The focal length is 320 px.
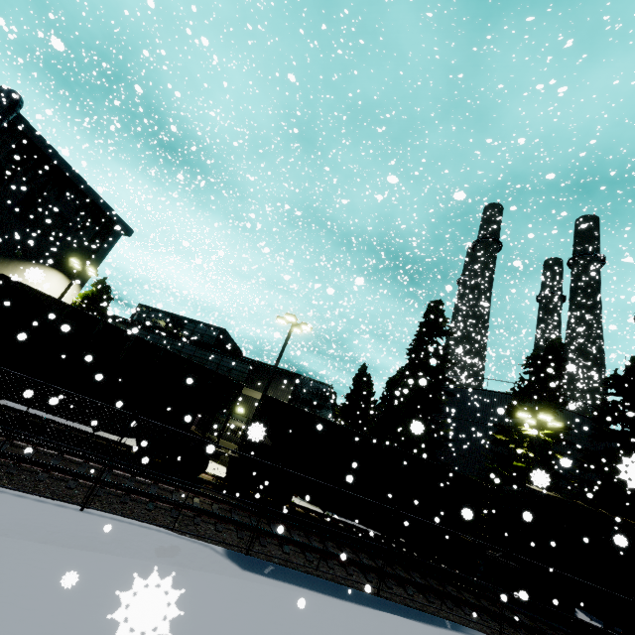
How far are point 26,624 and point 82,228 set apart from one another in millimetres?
31799

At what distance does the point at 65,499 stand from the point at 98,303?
75.5ft

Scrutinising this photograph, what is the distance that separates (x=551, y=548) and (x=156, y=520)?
56.0 ft

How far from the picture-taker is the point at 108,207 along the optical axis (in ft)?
93.0

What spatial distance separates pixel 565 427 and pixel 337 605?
2225cm

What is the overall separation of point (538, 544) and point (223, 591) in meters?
15.9

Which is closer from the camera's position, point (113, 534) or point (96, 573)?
point (96, 573)

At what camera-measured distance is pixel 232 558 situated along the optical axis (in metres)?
8.13

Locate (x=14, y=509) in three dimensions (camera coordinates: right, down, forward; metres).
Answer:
(-5.66, 3.59, 5.93)

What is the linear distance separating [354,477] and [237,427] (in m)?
11.6

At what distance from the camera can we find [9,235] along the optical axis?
75.7ft

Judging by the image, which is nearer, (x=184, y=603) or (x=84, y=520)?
(x=184, y=603)

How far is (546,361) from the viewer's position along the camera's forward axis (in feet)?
76.6

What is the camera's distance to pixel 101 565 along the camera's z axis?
4953 mm

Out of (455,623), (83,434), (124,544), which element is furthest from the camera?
(83,434)

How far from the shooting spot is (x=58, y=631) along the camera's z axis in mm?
3451

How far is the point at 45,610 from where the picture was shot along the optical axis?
367 cm

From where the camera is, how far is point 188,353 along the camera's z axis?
87.9 ft

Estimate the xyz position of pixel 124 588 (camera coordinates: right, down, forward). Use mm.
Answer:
(-2799, 3936, 4605)

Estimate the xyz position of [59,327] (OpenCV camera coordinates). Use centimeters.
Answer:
(-923, 37, 1134)

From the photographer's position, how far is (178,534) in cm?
776

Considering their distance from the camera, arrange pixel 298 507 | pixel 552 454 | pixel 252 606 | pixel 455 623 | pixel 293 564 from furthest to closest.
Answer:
pixel 552 454 > pixel 298 507 > pixel 455 623 > pixel 293 564 > pixel 252 606

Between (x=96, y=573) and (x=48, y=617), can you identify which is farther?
(x=96, y=573)
